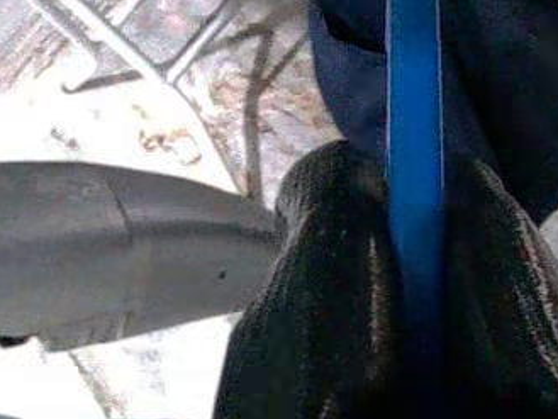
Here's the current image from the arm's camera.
Prompt: Who's closer to the camera, the surface at (229, 233) or the surface at (89, 377)?
[1] the surface at (89, 377)
[2] the surface at (229, 233)
Response: 2

Prompt: Who's closer to the camera, the surface at (128, 387) or the surface at (73, 83)?
[1] the surface at (128, 387)
[2] the surface at (73, 83)
Response: 1

Prompt: Who's closer to the camera, the surface at (519, 296) or the surface at (200, 95)?
[1] the surface at (200, 95)
[2] the surface at (519, 296)
Response: 2

Prompt: What's the distance to the surface at (68, 206) from the camera position?
[1] 670 millimeters
[2] 353 millimeters
[3] 186 millimeters
Response: 2

Prompt: Give me the direct distance from the surface at (73, 83) to the surface at (68, 206).
[1] 2353 millimeters
[2] 4851 millimeters
[3] 1142 millimeters
[4] 554 millimeters
Response: 3

Prompt: Please estimate how far the surface at (519, 296) lies from the surface at (200, 95).
[1] 1176 millimeters
[2] 613 millimeters
[3] 2255 millimeters
Response: 1

Prompt: What's the length of the vector from the surface at (229, 233) to the surface at (89, 377)?
[1] 1027 millimeters
[2] 727 millimeters
[3] 1450 millimeters
Response: 2

